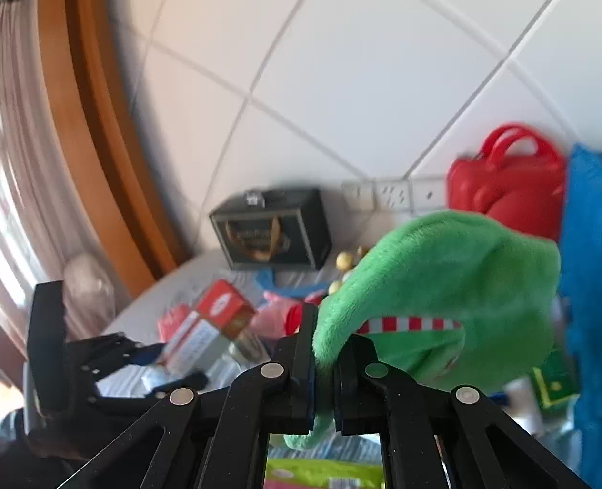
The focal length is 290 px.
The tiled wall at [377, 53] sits 49.4 centimeters from the camera.
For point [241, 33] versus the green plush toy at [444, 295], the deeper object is point [241, 33].
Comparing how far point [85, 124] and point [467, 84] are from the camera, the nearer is point [467, 84].
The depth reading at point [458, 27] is 39.4 centimeters.
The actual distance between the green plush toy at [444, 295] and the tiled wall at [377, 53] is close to 58.0 centimeters.
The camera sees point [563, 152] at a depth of 41.9 centimeters.
